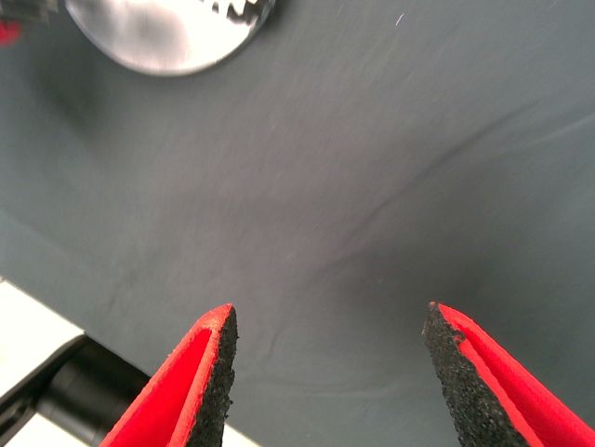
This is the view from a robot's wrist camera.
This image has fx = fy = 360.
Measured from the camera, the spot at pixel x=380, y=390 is 23.9 cm away.
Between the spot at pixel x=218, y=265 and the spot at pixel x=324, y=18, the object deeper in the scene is the spot at pixel x=218, y=265.
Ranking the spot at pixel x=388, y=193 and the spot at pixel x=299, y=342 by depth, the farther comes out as the spot at pixel x=299, y=342.
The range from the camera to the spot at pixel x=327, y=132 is 19.5 cm.
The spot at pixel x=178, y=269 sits 24.3 cm from the camera.
